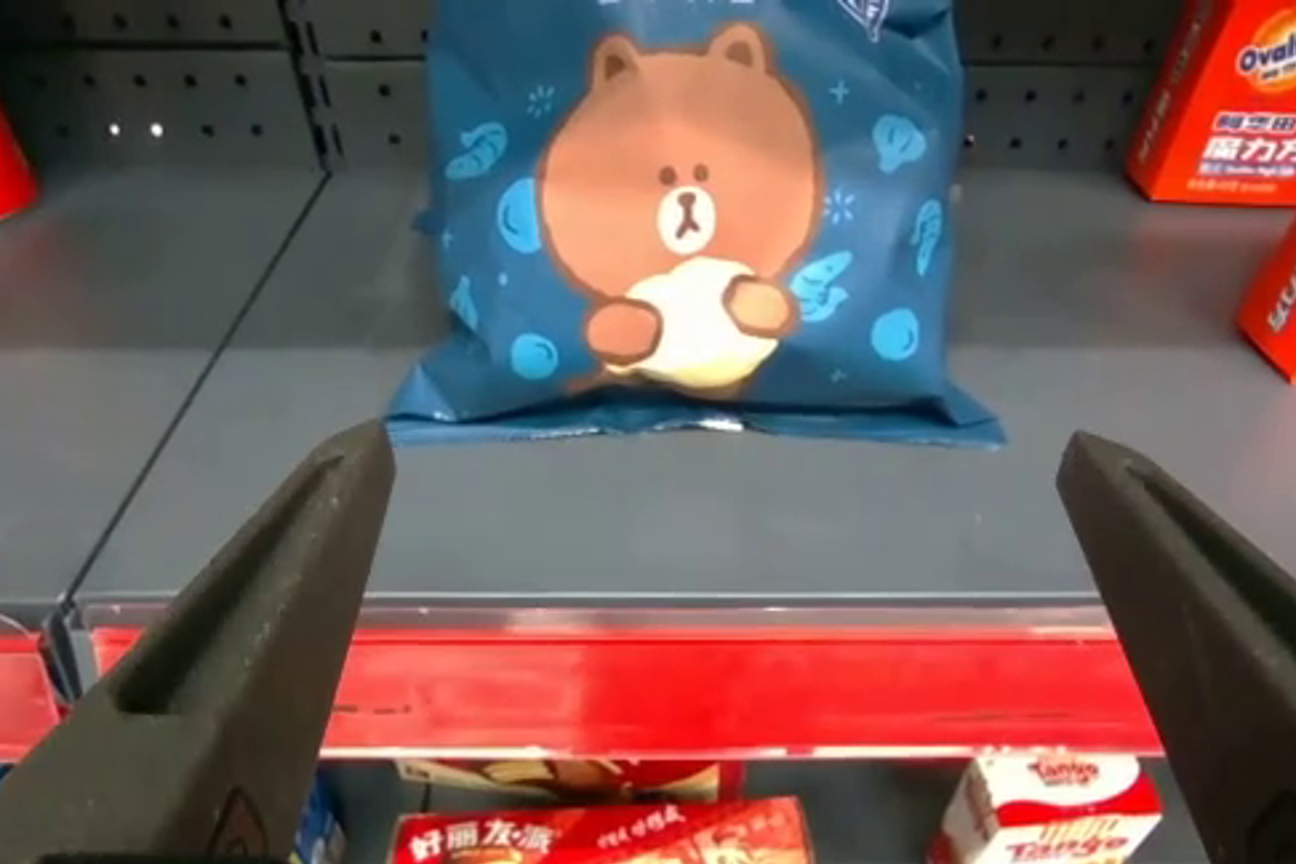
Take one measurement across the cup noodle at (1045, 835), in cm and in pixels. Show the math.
Real size ~ 13.2 cm
Endpoints: (933, 840), (1149, 831)
Apparent size = sqrt((1149 - 933)**2 + (840 - 831)**2) = 216 px
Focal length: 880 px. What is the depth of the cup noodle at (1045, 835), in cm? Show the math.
Distance from the camera = focal length * real size / apparent size = 880 * 13.2 / 216 = 53.8 cm
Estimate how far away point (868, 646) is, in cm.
25.3
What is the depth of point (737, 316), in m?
0.278
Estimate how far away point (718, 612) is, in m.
0.250
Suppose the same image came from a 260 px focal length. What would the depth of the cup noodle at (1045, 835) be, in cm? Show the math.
Distance from the camera = focal length * real size / apparent size = 260 * 13.2 / 216 = 15.9 cm
